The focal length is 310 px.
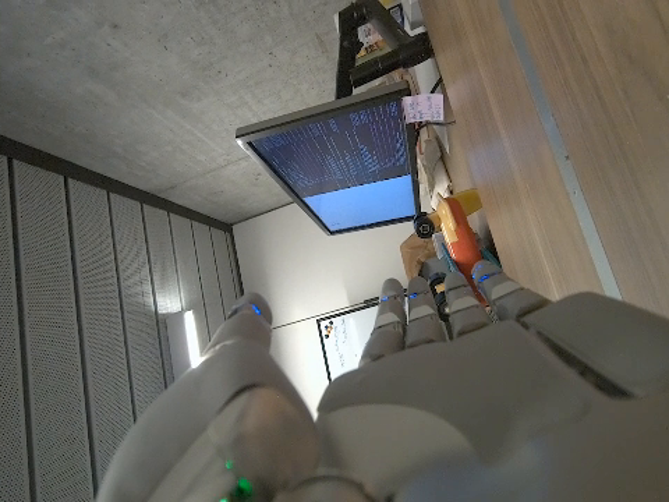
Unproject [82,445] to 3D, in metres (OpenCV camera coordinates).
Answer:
(-0.983, 0.704, 1.229)

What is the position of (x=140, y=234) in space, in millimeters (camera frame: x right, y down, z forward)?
(-1089, -78, 1802)

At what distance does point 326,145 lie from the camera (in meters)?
0.72

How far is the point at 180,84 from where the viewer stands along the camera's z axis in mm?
1300

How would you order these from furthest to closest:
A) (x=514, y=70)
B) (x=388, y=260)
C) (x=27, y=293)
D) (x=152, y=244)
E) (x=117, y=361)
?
(x=388, y=260) > (x=152, y=244) > (x=117, y=361) > (x=27, y=293) > (x=514, y=70)

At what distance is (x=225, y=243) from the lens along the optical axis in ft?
8.30

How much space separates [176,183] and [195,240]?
16.96 inches

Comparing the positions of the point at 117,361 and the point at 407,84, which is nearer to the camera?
the point at 407,84

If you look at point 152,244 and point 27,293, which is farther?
point 152,244

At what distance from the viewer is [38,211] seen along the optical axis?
1.37m

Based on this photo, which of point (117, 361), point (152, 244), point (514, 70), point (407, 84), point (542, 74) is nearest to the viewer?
point (542, 74)

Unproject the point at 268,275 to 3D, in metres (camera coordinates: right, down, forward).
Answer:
(-0.525, 0.186, 2.513)

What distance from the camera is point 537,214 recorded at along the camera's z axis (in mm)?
306

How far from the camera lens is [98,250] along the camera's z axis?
5.080 ft

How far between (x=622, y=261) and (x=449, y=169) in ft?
2.52

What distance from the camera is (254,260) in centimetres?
257.0

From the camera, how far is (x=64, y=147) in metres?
1.46

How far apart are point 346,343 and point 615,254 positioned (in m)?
1.90

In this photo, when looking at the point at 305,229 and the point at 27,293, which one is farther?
the point at 305,229

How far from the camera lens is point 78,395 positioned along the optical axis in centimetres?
127.6

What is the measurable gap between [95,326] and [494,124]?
1.70m

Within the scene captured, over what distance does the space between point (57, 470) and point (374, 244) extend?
1.94 m

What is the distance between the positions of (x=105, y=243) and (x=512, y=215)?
5.963ft
